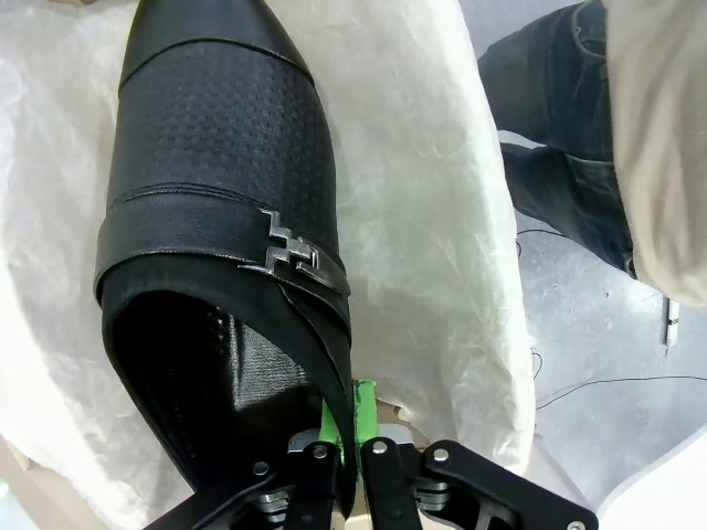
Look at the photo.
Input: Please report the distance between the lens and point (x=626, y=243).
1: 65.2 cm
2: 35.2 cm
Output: 2
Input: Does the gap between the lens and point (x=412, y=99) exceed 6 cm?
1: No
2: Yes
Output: 2
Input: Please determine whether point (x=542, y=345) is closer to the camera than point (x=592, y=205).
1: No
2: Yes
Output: 1
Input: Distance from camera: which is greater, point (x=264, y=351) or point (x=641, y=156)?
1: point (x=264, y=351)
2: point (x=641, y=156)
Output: 2
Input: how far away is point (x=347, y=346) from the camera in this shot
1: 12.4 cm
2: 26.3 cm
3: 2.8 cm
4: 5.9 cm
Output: 1
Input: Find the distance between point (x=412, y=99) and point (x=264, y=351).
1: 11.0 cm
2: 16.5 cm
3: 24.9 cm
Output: 1
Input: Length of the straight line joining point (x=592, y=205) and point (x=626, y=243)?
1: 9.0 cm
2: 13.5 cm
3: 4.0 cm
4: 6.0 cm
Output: 4
